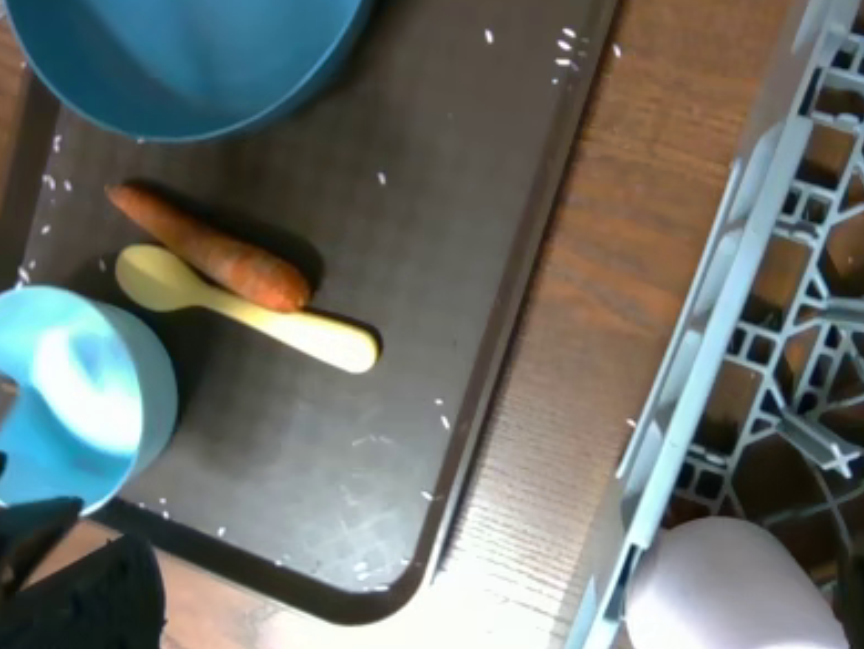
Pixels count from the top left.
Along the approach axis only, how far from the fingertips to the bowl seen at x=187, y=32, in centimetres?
33.8 centimetres
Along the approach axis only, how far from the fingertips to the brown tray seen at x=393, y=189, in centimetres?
29.1 centimetres
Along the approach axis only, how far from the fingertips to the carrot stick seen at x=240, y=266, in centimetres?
26.6 centimetres
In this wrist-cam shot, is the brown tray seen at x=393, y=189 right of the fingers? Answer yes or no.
no
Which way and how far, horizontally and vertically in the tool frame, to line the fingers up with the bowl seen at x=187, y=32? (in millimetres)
left: 161 millimetres, then up: 58 millimetres
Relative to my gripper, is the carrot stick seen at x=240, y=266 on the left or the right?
left
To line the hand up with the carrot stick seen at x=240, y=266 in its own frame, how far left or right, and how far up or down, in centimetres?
left: 12.4 centimetres, then down: 4.8 centimetres
